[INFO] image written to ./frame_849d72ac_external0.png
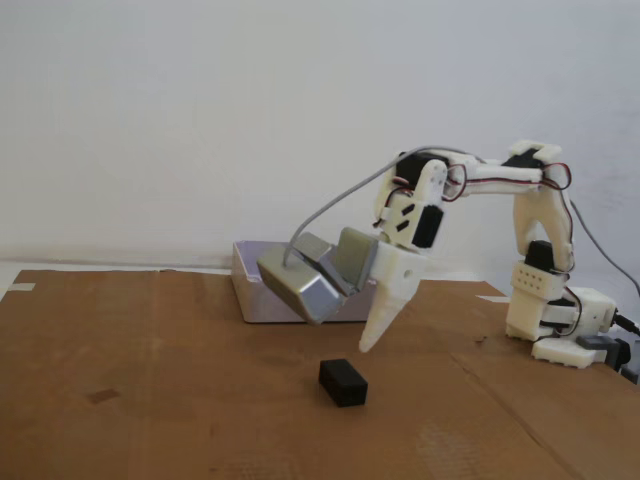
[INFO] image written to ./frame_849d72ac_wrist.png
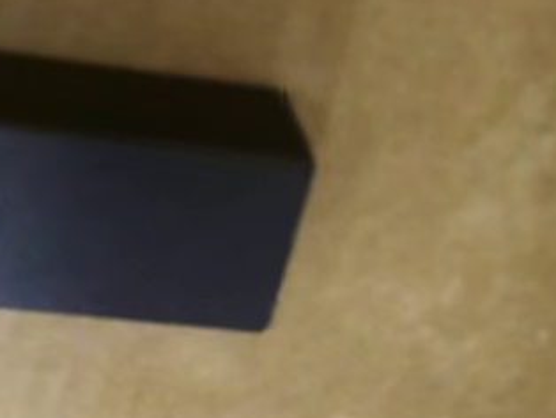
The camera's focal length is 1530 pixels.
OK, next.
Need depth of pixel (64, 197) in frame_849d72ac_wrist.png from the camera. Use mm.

122

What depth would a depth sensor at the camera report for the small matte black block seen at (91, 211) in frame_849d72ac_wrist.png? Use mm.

123

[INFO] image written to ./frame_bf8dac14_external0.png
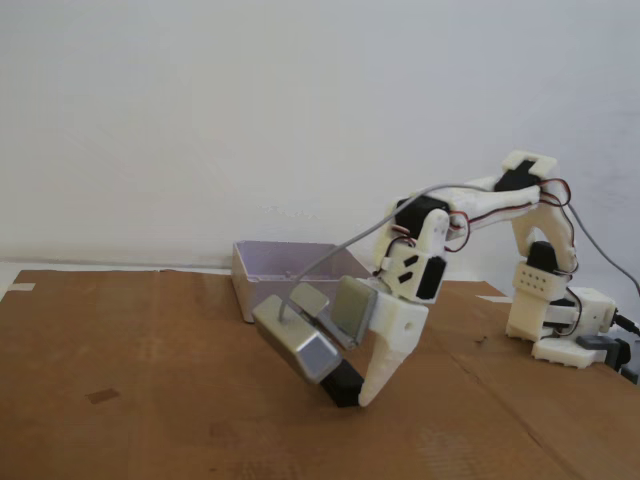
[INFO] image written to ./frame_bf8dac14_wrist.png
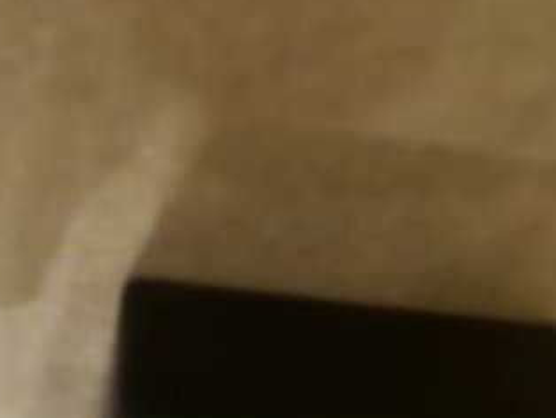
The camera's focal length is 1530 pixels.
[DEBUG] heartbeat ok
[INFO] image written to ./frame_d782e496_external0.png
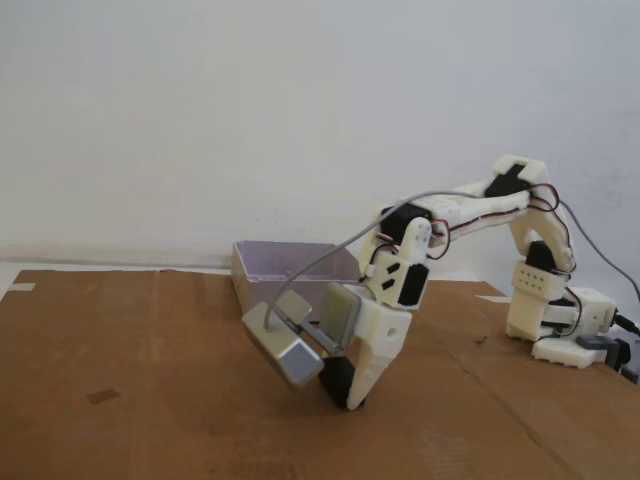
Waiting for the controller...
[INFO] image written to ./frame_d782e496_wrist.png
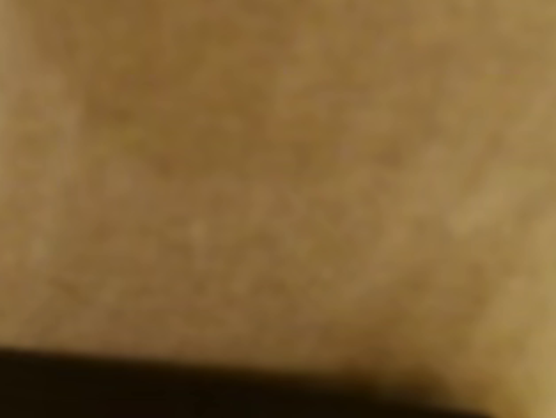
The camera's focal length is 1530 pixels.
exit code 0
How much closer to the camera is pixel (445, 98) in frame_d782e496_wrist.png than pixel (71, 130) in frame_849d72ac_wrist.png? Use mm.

37

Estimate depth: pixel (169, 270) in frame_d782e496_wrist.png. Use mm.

90

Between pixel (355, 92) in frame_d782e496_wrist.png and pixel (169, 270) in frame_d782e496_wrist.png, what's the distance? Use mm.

17

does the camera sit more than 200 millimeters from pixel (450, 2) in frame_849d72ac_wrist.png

No

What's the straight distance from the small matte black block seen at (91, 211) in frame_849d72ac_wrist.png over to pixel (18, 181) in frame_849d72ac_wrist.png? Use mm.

7

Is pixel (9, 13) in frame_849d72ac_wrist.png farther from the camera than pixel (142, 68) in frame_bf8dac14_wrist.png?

Yes

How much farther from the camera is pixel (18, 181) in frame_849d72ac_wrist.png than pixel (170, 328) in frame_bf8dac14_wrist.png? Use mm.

21

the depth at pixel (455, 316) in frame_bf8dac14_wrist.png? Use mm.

110

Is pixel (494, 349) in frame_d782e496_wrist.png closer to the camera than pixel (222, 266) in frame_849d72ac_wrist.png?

Yes

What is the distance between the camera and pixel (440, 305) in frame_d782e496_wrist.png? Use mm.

94

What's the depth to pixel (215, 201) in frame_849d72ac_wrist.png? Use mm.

124

